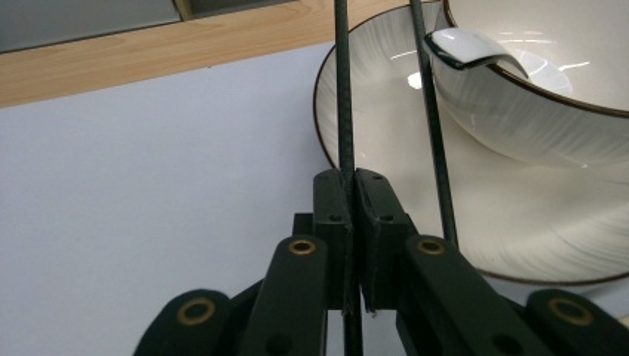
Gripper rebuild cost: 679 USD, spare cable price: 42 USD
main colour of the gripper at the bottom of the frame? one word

Black

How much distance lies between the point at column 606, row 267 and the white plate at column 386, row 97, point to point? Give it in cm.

13.0

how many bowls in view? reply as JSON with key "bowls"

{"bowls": 1}

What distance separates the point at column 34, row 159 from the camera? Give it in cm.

18.9

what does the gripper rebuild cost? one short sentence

The gripper rebuild costs 679 USD.

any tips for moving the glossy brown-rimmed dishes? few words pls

Gently, they could chip or break

